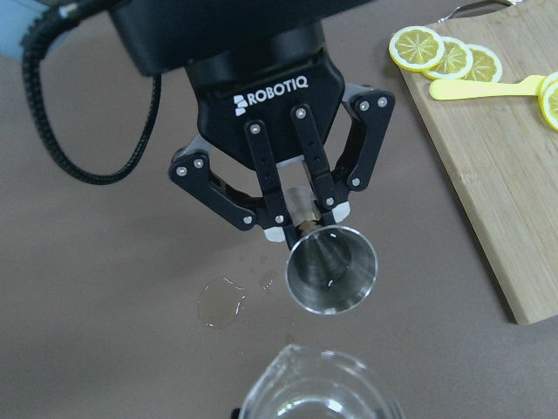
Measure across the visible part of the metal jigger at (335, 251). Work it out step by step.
Real size ≈ 4.7 cm
Opposite edges: (291, 251), (374, 252)
Size in pixels = √((374 − 291)² + (252 − 251)²) = 83 px
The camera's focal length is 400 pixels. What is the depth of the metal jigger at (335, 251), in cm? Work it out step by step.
Depth = focal length × real size / size in pixels = 400 × 4.7 / 83 = 22.7 cm
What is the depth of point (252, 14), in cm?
13.8
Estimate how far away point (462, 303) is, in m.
0.380
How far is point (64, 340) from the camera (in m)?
0.368
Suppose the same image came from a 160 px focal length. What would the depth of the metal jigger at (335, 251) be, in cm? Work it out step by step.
Depth = focal length × real size / size in pixels = 160 × 4.7 / 83 = 9.1 cm
